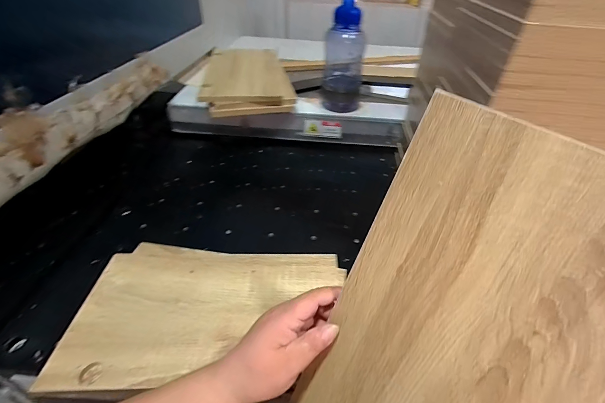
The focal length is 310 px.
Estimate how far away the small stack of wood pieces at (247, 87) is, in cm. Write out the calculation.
Edges: (198, 95), (296, 95)
True size ≈ 28.2 cm
Apparent size = 296 - 198 = 98 px
Depth = focal length × true size / apparent size = 310 × 28.2 / 98 = 89.2 cm
